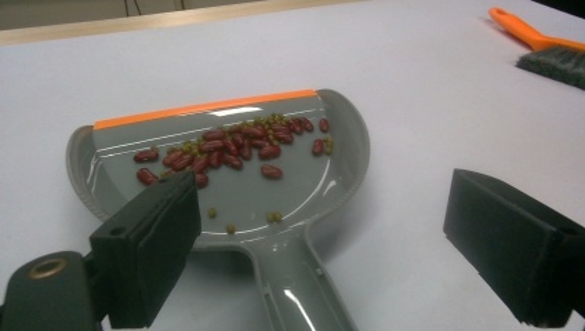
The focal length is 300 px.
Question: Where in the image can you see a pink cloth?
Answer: no pink cloth visible

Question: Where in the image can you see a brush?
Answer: <545, 51>

